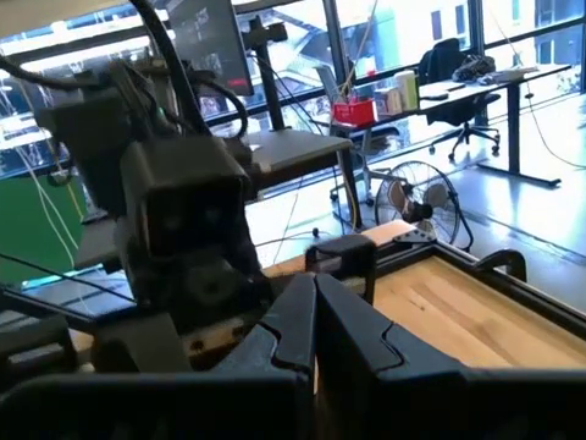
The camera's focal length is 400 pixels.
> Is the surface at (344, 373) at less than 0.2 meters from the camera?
Yes.
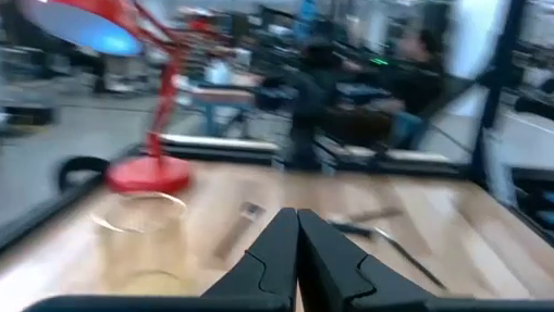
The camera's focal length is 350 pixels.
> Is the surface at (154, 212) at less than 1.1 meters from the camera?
Yes.
